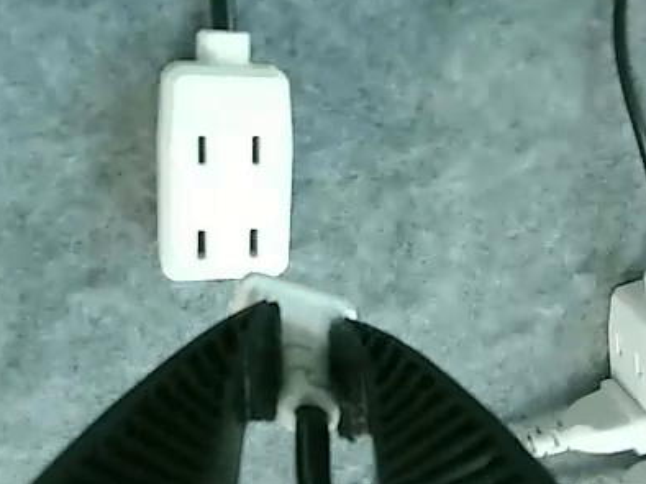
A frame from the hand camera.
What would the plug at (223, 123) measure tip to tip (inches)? Around 2.1 inches, longest side.
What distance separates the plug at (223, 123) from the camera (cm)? Approximately 15.7 centimetres.
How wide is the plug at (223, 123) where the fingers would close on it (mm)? Something like 29 millimetres.
